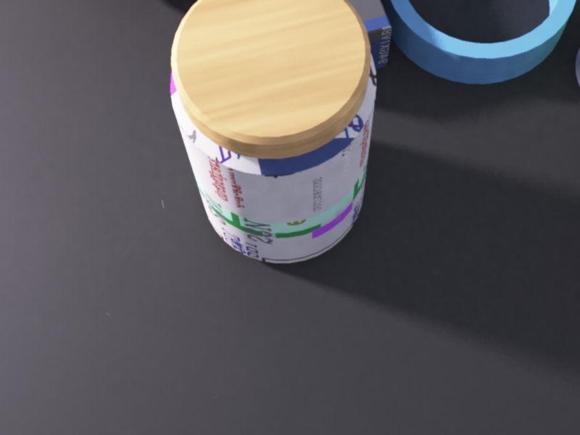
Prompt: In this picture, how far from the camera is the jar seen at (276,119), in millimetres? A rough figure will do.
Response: 301 millimeters.

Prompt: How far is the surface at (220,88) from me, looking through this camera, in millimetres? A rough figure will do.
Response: 306 millimeters.

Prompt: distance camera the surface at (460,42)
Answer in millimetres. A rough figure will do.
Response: 424 millimeters.

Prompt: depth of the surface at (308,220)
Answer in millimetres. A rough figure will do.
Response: 363 millimeters.

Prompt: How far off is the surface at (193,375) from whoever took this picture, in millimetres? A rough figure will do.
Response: 396 millimeters.

